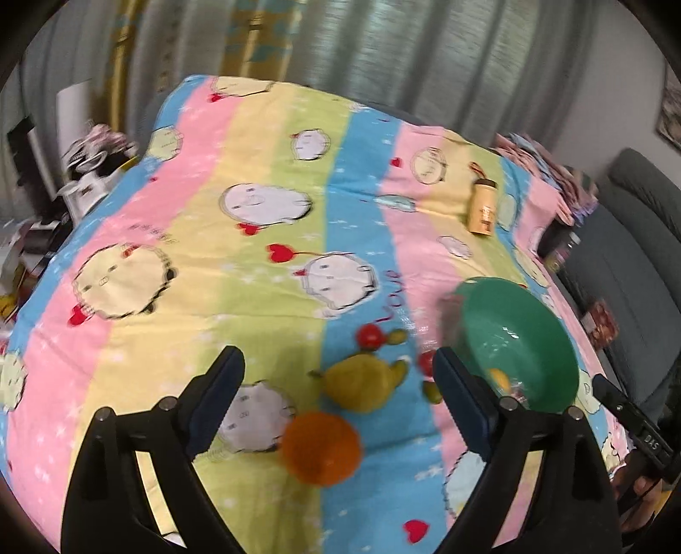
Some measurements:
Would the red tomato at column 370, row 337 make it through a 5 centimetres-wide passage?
yep
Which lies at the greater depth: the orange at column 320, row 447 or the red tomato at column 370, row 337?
the red tomato
